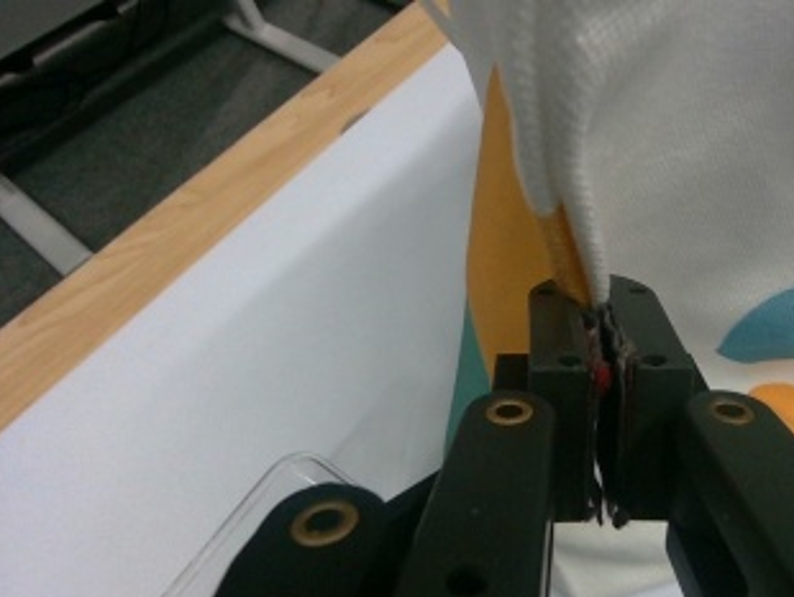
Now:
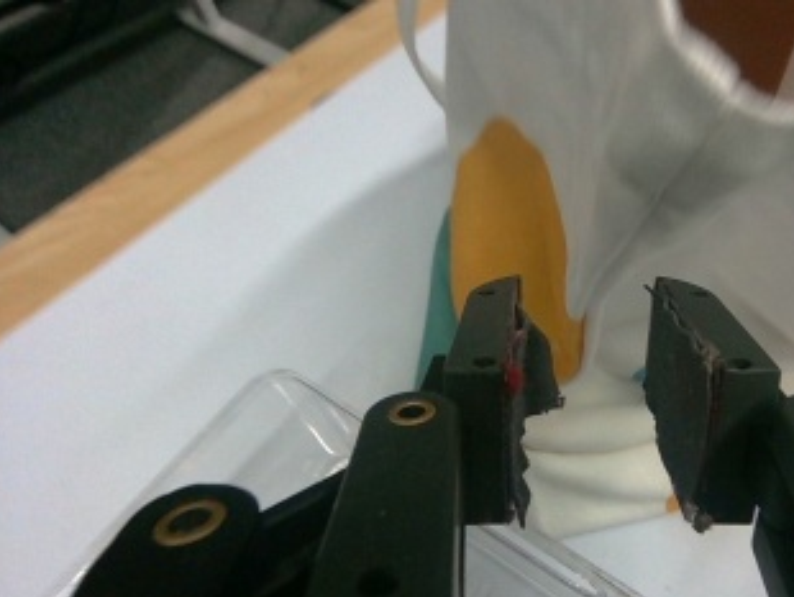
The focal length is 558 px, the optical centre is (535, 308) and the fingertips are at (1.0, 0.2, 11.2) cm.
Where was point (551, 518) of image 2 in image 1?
[585, 586]
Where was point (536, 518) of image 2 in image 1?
[571, 587]
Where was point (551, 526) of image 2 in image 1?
[585, 594]
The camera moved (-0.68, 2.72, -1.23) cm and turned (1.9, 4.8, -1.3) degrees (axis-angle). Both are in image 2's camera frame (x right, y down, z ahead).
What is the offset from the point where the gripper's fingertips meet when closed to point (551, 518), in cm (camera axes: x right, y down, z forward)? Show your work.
Match in image 1: (585, 586)
Lens distortion: small
With the camera's turn undone = (585, 586) rotated by (-1.9, -4.8, 1.3) degrees = (532, 609)
Disparity in y = 609 - 518 = 91 px
Pixels from centre = 609 - 308 = 301 px
Depth = (focal length * move down - pixels from centre * move ahead) / disparity = (558 * 2.72 - 301 * (-1.23)) / 91 = (1517.76 - (-370.23)) / 91 = 1887.99 / 91 = 20.7 cm
Right of the camera = (x - centre x) * depth / focal length = (551 - 535) * 20.7 / 558 = 0.6 cm
Down from the camera = (y - centre y) * depth / focal length = (518 - 308) * 20.7 / 558 = 7.8 cm
Offset = (right, down, depth) - fingertips = (0.6, 7.8, 20.7) - (1.0, 0.2, 11.2) = (-0.4, 7.6, 9.5) cm
Between the fingers? no
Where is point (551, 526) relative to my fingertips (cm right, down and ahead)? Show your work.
Match in image 1: (585, 594)
Lens distortion: small
With the camera's turn undone = (585, 594) rotated by (-1.9, -4.8, 1.3) degrees = (532, 617)
Disparity in y = 617 - 526 = 91 px
Pixels from centre = 617 - 308 = 309 px
Depth = (focal length * move down - pixels from centre * move ahead) / disparity = (558 * 2.72 - 309 * (-1.23)) / 91 = (1517.76 - (-380.07)) / 91 = 1897.83 / 91 = 20.9 cm
Right of the camera = (x - centre x) * depth / focal length = (551 - 535) * 20.9 / 558 = 0.6 cm
Down from the camera = (y - centre y) * depth / focal length = (526 - 308) * 20.9 / 558 = 8.2 cm
Offset = (right, down, depth) - fingertips = (0.6, 8.2, 20.9) - (1.0, 0.2, 11.2) = (-0.4, 8.0, 9.7) cm
Between the fingers? no
